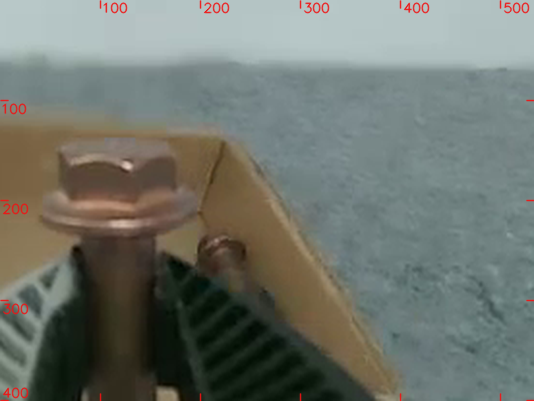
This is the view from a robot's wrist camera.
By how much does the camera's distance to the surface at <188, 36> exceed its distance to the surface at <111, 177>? 56.6 cm
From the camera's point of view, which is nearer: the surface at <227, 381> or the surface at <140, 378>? The surface at <227, 381>
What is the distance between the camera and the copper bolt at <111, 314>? 12.0 cm
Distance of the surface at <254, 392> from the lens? 9.9 cm
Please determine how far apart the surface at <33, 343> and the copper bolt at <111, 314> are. 2.0 cm
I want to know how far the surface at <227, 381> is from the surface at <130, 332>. 2.5 cm
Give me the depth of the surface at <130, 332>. 12.1 cm
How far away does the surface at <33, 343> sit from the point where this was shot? 10.1 cm
